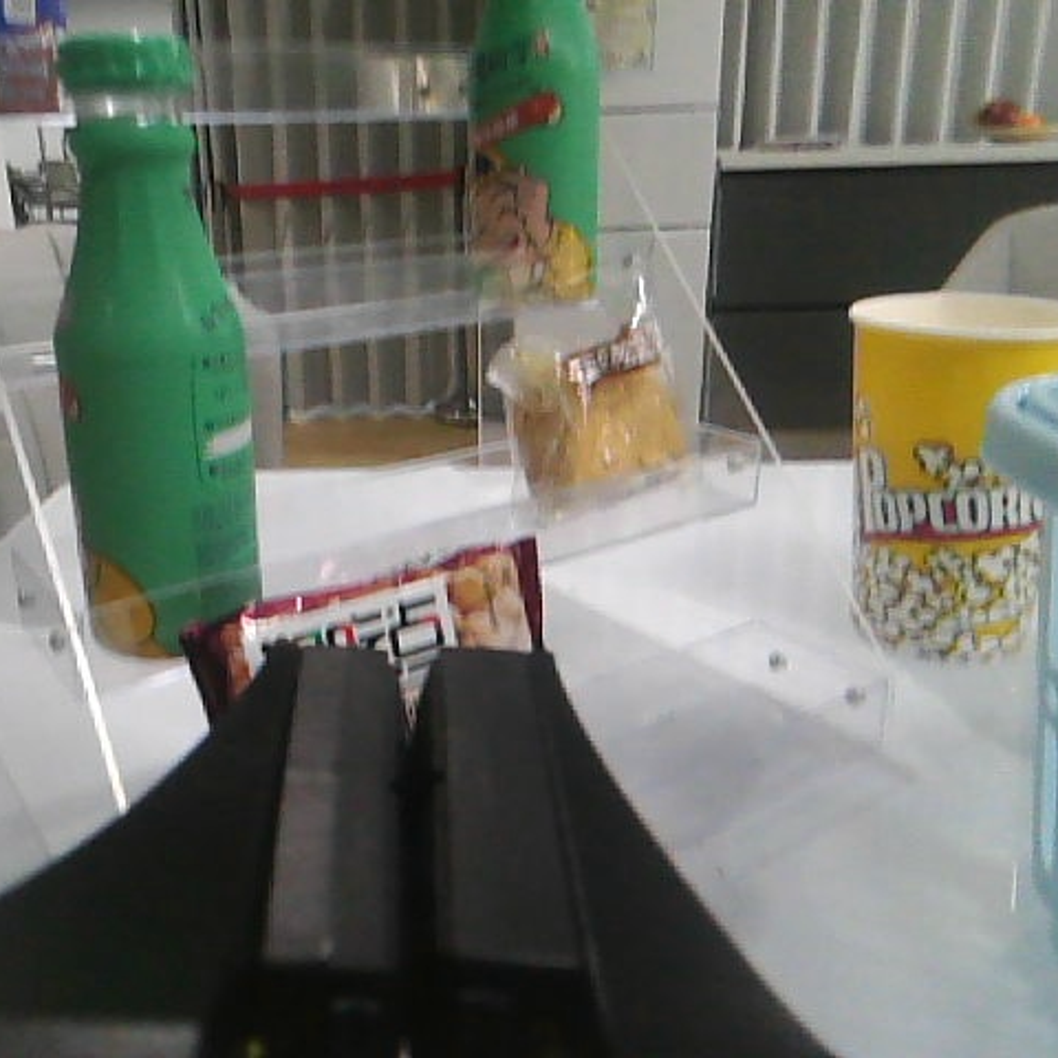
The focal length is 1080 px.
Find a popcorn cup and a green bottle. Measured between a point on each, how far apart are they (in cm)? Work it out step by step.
Popcorn cup: at (944, 530), depth ≈ 55.6 cm
Green bottle: at (150, 342), depth ≈ 35.6 cm
Gap across the image ≈ 36.4 cm
Depth gap = 55.6 − 35.6 = 20.0 cm
Total distance = √(gap across the image² + depth gap²) = √(36.4² + 20.0²) = 41.5 cm
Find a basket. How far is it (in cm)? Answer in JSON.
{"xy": [1052, 428], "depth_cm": 32.4}
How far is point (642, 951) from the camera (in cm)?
7.1
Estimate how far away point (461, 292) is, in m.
0.515
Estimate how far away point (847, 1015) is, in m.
0.352
